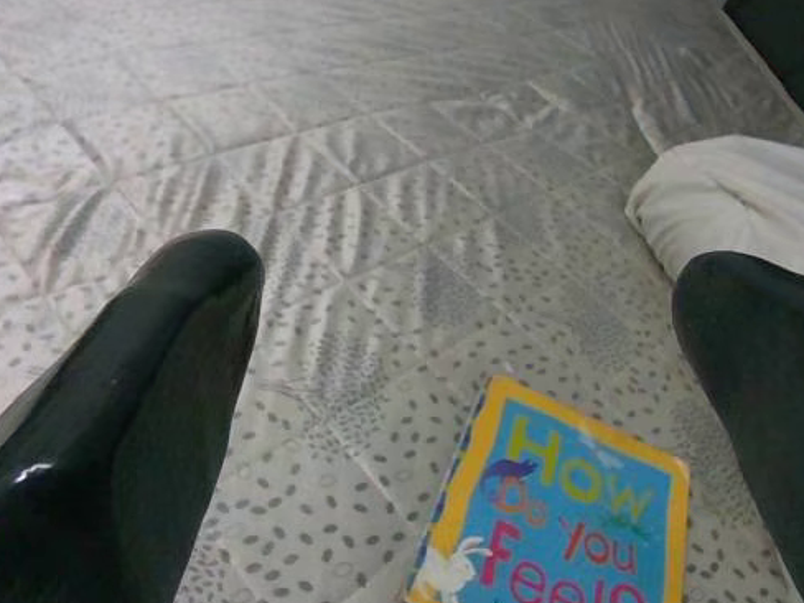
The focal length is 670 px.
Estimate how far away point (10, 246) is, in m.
0.522
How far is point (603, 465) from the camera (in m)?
0.510
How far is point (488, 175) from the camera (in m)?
0.759
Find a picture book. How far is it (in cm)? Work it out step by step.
Pixel: (549, 532)
Endpoints: (446, 488), (682, 589)
Size in pixels = sqrt((682 - 446)**2 + (589 - 488)**2) = 257 px
Physical size ~ 17.5 cm
Distance from the camera = focal length * physical size / size in pixels = 670 * 17.5 / 257 = 45.6 cm
